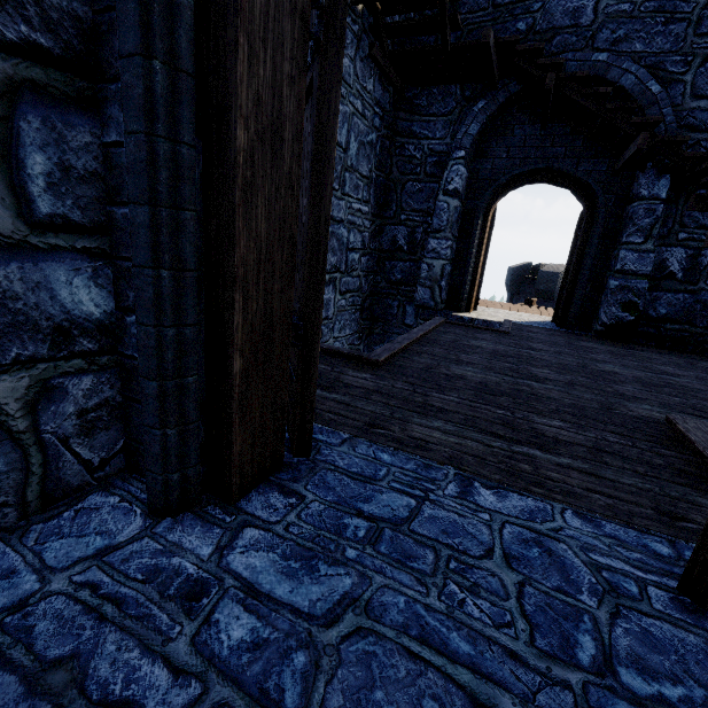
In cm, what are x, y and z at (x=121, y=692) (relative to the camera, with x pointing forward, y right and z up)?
(84, -54, -79)

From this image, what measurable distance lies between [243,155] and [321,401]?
1.71m

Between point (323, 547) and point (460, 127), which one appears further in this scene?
point (460, 127)

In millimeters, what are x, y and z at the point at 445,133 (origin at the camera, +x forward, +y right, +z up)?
(7031, 1732, 4172)

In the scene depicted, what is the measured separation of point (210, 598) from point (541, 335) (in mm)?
6209

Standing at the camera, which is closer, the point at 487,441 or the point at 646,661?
the point at 646,661

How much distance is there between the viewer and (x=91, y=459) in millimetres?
1464

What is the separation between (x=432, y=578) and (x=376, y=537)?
9.7 inches

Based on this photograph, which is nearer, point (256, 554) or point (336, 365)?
point (256, 554)

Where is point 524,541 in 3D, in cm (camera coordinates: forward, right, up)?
(148, 69, -76)

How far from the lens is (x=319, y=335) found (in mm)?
1693

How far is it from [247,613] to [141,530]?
531 millimetres

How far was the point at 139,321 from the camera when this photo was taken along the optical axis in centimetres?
118

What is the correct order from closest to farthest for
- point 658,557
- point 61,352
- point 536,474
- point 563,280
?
point 61,352, point 658,557, point 536,474, point 563,280

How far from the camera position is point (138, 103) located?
1.00m

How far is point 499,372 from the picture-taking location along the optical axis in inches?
148

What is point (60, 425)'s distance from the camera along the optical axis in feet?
4.35

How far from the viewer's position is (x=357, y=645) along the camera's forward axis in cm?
101

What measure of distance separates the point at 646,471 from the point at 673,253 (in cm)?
573

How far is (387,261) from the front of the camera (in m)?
7.96

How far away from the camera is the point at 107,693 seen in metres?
0.84

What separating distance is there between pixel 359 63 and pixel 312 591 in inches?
280

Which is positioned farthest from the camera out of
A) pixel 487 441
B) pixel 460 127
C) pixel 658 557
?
pixel 460 127
